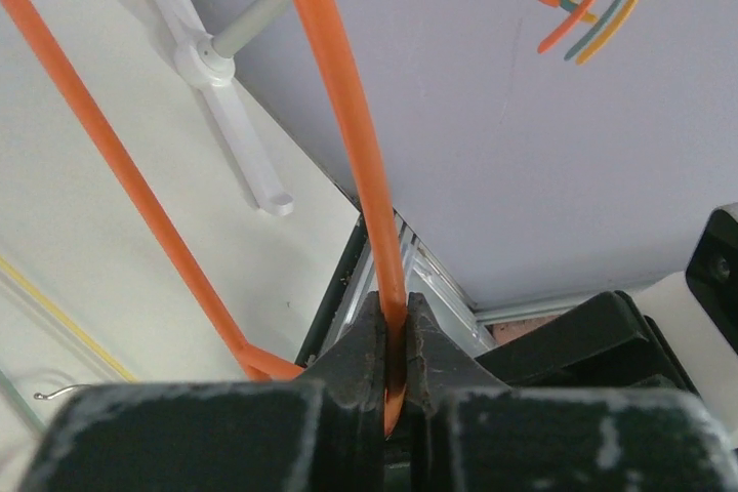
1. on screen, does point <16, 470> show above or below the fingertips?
below
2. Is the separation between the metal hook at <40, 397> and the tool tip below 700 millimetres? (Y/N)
Y
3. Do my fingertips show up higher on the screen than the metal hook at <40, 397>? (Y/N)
Y
